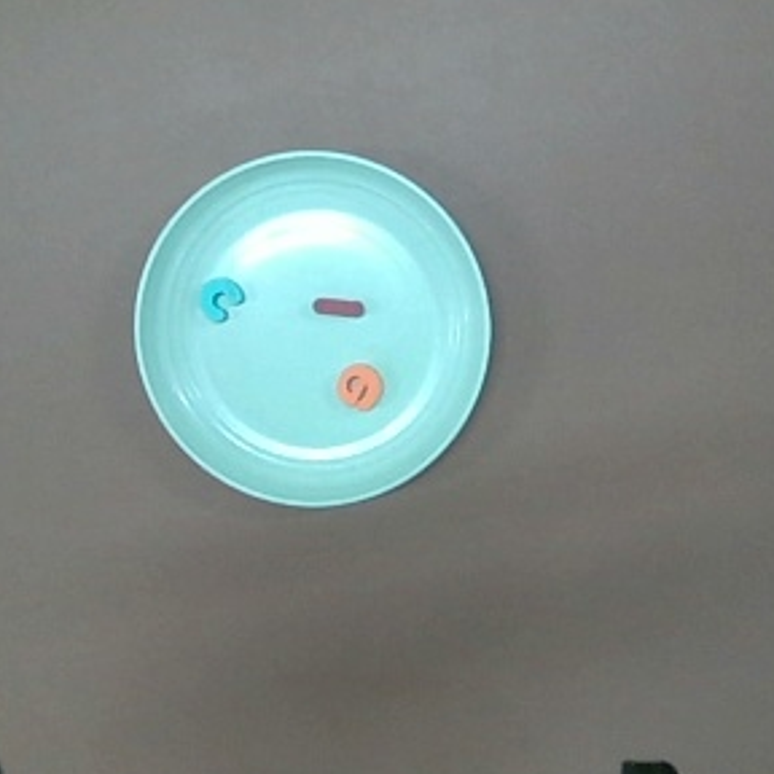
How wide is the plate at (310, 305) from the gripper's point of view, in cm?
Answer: 19.7cm.
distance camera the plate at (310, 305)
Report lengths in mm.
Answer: 593mm.
